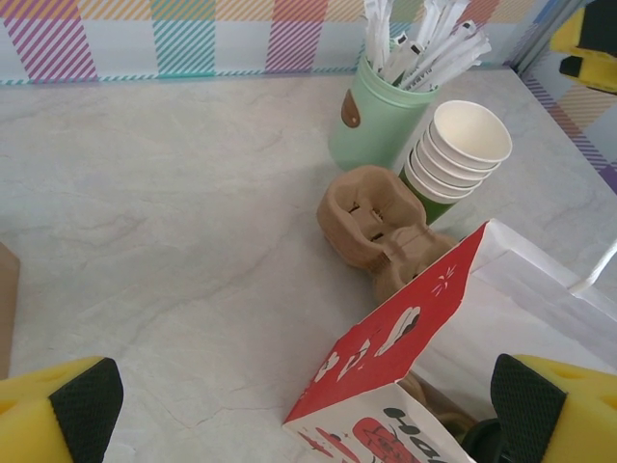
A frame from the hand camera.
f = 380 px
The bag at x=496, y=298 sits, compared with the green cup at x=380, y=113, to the right in the photo.
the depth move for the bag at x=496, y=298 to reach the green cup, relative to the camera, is farther
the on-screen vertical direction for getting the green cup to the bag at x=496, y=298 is down
